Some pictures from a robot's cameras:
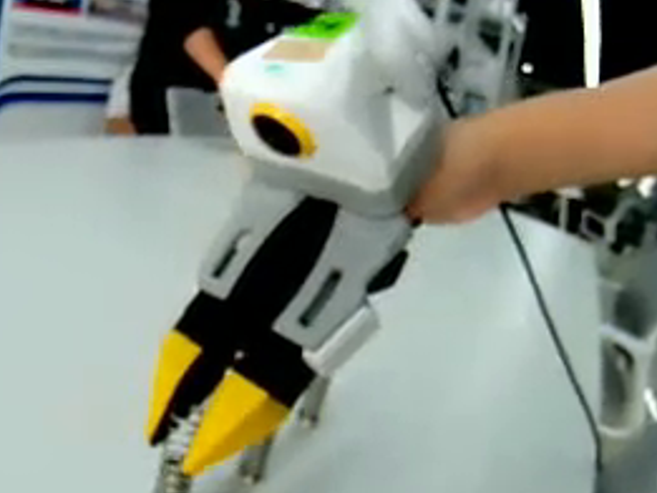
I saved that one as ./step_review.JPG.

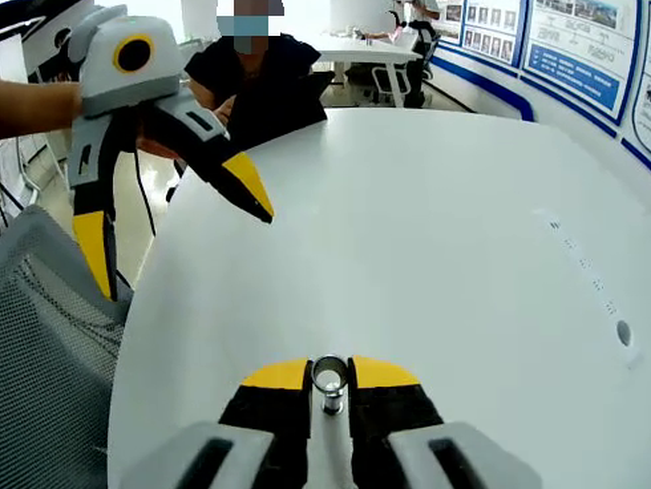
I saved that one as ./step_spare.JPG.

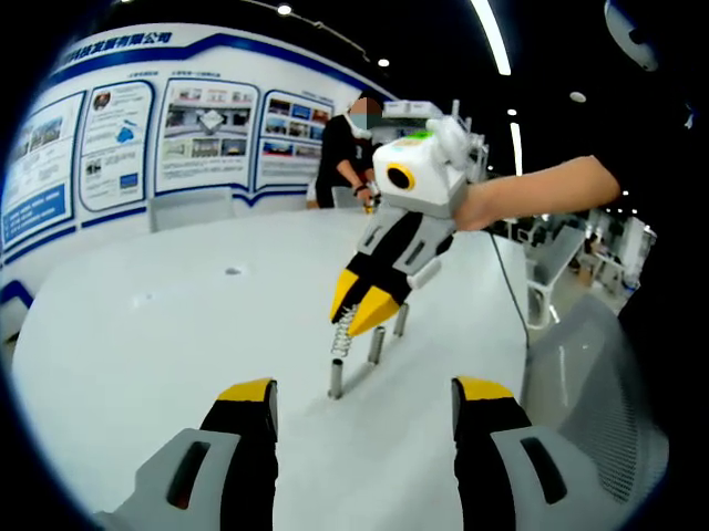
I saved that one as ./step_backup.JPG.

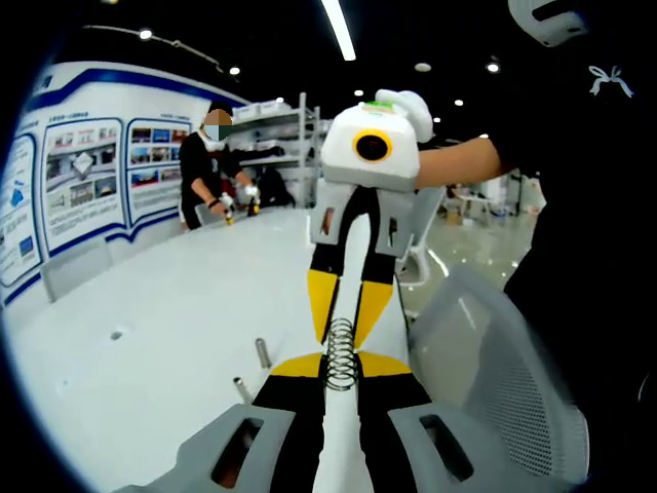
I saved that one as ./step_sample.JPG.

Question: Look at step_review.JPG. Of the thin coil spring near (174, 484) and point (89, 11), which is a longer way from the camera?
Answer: Between the thin coil spring near (174, 484) and point (89, 11), the object deeper in the scene is point (89, 11).

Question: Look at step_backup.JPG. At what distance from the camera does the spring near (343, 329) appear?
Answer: The camera sees the spring near (343, 329) at a depth of 20.2 cm.

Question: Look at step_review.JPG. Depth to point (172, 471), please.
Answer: From where the picture was taken, point (172, 471) is about 20.3 cm away.

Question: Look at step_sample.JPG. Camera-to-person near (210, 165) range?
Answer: The z-distance from the camera to the person near (210, 165) is 127.5 cm.

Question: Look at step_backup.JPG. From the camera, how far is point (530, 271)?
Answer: Point (530, 271) has a depth from the camera of 112.2 cm.

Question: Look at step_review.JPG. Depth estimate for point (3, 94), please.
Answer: The range from the camera to point (3, 94) is 195.3 cm.

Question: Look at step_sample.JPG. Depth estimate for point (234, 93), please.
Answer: The range from the camera to point (234, 93) is 246.7 cm.

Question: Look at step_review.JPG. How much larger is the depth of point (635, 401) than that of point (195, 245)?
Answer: Behind point (195, 245), at a greater camera distance, sits point (635, 401), by 41.9 cm.

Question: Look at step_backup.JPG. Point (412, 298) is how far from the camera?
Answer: From the lens, point (412, 298) is about 48.8 cm away.

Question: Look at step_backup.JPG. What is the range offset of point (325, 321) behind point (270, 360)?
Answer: Depth-wise, point (325, 321) exceeds point (270, 360) by 10.1 cm.

